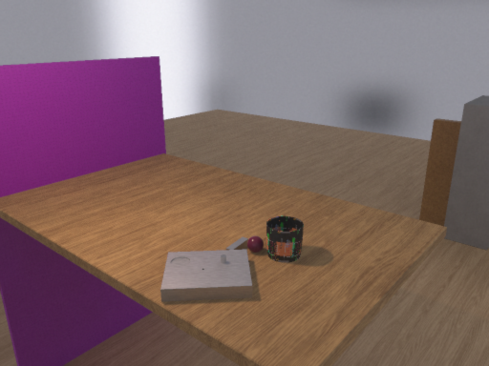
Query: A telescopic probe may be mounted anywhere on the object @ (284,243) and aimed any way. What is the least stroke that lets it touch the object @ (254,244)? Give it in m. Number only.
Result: 0.008
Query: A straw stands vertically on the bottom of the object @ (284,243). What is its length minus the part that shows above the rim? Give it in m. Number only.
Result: 0.075
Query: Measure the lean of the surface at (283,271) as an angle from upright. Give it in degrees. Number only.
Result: 90
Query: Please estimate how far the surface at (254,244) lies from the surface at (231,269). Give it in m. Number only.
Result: 0.122
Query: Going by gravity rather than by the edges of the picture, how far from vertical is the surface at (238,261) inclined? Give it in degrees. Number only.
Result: 90
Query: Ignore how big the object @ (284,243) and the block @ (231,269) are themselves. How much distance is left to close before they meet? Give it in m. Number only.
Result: 0.051
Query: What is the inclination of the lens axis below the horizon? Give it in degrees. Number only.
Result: 20
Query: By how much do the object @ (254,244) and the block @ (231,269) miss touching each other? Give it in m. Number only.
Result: 0.026
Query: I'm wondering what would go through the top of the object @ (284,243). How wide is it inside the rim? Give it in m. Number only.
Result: 0.084
